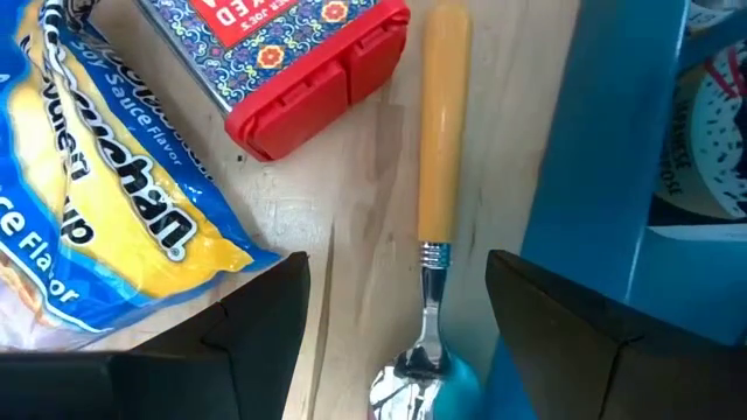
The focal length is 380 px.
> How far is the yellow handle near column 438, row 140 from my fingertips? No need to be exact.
Close to 6 centimetres.
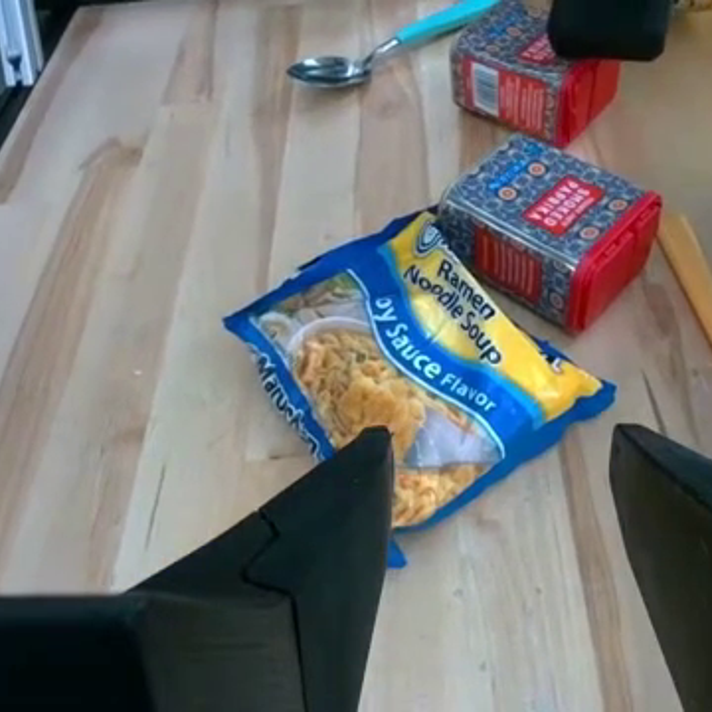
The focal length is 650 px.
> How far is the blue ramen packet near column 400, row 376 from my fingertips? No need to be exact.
Close to 15 centimetres.
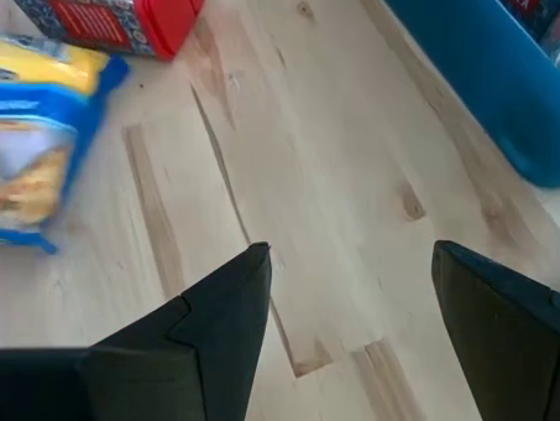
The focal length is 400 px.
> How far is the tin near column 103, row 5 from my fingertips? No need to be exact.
Close to 20 centimetres.
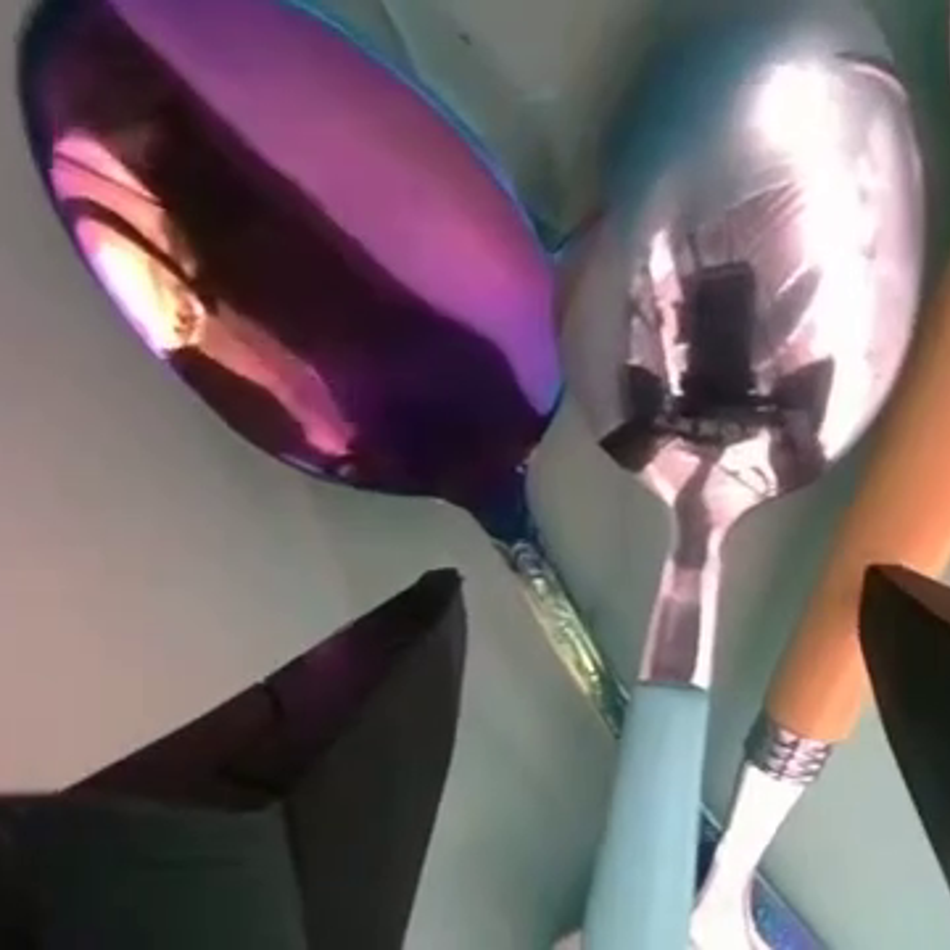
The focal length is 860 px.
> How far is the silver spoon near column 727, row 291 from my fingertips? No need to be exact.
Close to 4 centimetres.
